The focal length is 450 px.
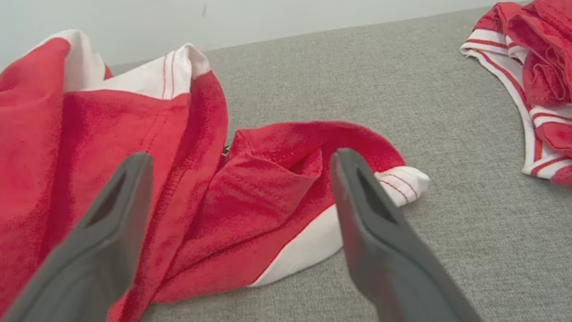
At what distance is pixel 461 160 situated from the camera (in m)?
0.243

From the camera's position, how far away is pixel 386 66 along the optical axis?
344 mm

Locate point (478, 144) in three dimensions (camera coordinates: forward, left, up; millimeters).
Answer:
(251, -105, 9)

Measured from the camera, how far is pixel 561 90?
0.253 metres

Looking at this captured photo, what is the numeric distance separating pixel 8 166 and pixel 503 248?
20.8cm

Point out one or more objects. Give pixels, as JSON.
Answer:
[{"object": "shorts", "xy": [64, 193]}]

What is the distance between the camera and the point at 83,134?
19.9 centimetres

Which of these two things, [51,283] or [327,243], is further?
[327,243]

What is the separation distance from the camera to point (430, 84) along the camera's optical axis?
309mm

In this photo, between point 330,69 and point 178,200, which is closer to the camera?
point 178,200

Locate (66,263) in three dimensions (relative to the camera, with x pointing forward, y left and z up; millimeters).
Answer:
(75, 38, -18)

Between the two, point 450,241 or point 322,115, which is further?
point 322,115

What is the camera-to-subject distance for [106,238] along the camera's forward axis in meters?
0.082

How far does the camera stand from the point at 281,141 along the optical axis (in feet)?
0.687

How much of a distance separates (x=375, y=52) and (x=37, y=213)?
0.288 meters

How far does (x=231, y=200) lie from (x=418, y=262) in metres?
0.123

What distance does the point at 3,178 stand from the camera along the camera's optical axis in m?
0.160

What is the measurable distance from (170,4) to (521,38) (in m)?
0.454
